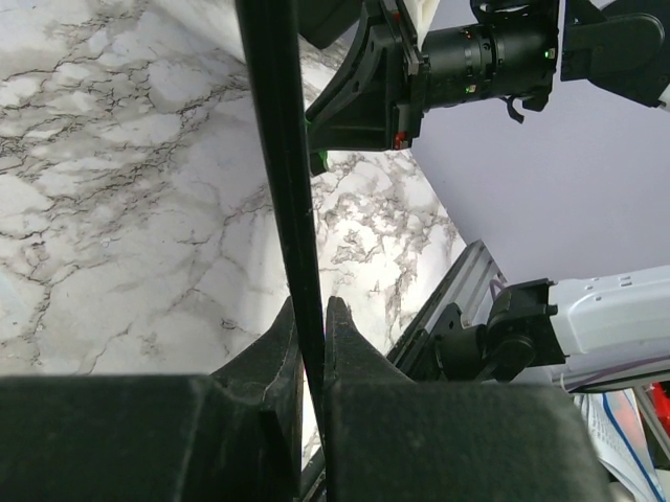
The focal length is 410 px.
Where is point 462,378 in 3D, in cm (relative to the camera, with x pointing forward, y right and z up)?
(45.2, 13.8, -13.5)

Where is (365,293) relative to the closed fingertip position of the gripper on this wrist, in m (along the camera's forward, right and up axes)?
(0.300, 0.037, -0.022)

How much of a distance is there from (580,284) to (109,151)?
16.53 inches

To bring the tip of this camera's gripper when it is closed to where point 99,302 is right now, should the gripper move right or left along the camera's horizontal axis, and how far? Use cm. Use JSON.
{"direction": "left", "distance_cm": 14.2}

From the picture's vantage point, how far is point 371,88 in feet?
0.978

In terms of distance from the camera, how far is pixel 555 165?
0.625 meters

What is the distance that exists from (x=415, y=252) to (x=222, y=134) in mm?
299

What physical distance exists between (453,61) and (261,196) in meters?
0.203

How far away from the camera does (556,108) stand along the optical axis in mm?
594

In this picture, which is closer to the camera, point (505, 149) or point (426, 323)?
point (426, 323)

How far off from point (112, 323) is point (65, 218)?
74mm

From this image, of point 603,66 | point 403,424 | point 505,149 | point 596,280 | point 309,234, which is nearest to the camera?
point 403,424

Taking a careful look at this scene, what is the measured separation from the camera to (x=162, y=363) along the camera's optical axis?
26.6cm

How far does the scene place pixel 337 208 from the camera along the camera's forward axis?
1.550 feet

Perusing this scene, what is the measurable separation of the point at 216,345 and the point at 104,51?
9.96 inches

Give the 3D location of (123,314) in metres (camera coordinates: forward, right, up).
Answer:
(0.260, -0.137, -0.037)

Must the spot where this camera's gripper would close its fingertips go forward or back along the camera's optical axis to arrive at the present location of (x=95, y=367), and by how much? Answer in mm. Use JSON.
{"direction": "forward", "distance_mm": 88}

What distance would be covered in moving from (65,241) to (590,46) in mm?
374

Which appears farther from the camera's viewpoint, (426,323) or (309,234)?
(426,323)

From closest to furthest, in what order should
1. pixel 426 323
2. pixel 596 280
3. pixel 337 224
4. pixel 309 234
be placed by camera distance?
pixel 309 234, pixel 596 280, pixel 337 224, pixel 426 323

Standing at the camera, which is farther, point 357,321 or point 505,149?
point 505,149

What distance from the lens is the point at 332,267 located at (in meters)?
0.425

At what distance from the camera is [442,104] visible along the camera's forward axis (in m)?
0.315

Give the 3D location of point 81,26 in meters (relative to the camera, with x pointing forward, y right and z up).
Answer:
(0.321, -0.203, 0.182)

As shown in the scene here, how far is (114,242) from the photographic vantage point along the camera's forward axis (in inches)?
10.78

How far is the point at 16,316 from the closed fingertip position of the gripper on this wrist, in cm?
18.3

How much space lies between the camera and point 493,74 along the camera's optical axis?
302mm
